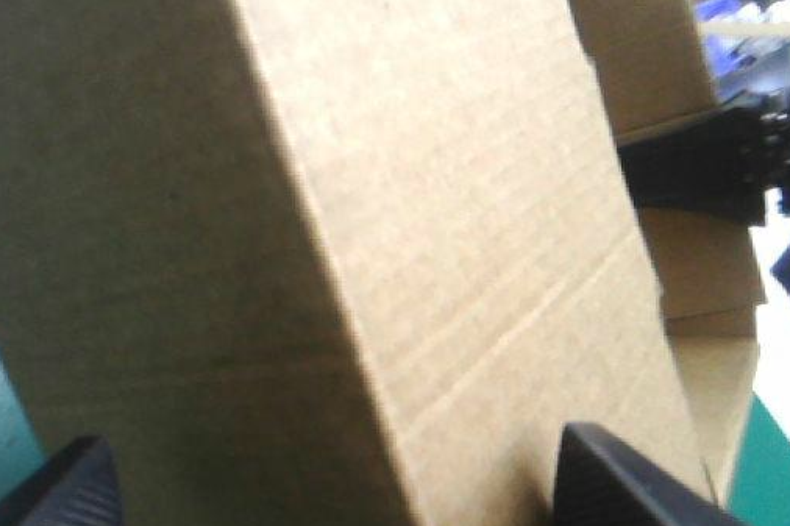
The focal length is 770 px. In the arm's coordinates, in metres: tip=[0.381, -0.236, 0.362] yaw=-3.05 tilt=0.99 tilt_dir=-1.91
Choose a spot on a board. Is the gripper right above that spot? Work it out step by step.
Board: pixel (305, 259)
Spot straight below the gripper: (338, 485)
Error right in the picture ≈ -0.025 m
Error up in the picture ≈ 0.017 m
Picture right, in the arm's axes = (cos(yaw), sin(yaw)) = (cos(-3.05), sin(-3.05)) = (-0.996, -0.091)
Picture up, in the arm's axes = (-sin(yaw), cos(yaw)) = (0.091, -0.996)
Move = error right · picture right + error up · picture up = -0.025 · (-0.996, -0.091) + 0.017 · (0.091, -0.996) = (0.026, -0.015) m
Target = tip + move = (0.381, -0.236) + (0.026, -0.015) = (0.407, -0.251) m
Length of the move = √(0.026² + (-0.015)²) = 0.030 m
Lined up (within 0.02 m)? 0.030 ≥ 0.02, so no
